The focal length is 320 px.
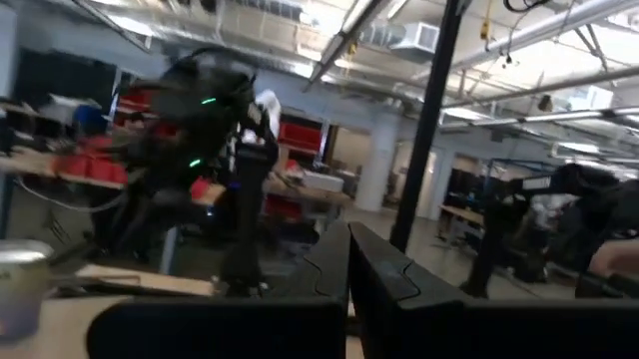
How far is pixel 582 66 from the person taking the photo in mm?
3243

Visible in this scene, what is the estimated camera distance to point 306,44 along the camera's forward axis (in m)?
4.184

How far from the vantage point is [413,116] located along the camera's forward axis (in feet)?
16.295

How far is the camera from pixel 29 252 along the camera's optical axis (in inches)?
14.57

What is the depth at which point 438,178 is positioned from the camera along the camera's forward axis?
489.9 cm

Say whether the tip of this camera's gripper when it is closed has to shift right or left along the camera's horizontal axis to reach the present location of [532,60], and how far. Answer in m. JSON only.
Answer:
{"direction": "right", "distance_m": 2.207}

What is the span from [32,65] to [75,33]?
25.02 inches

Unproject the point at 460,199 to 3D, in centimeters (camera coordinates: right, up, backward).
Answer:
(211.1, -26.7, -488.3)

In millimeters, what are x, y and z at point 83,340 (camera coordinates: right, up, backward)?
(-284, -189, -381)

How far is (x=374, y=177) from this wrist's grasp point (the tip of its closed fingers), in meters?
4.897

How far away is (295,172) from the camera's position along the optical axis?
2585 mm

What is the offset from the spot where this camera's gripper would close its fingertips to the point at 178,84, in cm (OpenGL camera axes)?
(-16.8, 12.7, -24.4)

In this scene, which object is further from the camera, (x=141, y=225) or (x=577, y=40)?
(x=577, y=40)

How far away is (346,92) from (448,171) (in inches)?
76.85

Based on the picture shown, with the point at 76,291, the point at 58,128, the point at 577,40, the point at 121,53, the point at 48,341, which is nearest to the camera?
the point at 48,341

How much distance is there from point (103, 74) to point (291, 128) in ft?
8.100

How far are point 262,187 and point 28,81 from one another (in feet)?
15.882

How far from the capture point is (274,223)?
110.46 inches

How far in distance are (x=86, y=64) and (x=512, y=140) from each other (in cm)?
600.6

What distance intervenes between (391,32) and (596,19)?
168.9cm

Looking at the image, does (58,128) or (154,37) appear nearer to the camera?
(58,128)

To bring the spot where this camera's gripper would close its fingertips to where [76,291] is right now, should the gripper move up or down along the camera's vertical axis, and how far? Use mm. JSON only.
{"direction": "down", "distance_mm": 224}

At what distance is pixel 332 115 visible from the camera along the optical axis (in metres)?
4.858

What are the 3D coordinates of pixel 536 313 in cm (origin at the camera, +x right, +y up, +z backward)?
(2.4, -1.4, -3.5)

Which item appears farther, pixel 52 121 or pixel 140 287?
pixel 52 121

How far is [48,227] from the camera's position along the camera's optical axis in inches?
109.72

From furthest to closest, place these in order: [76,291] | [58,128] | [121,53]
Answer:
[121,53] → [58,128] → [76,291]
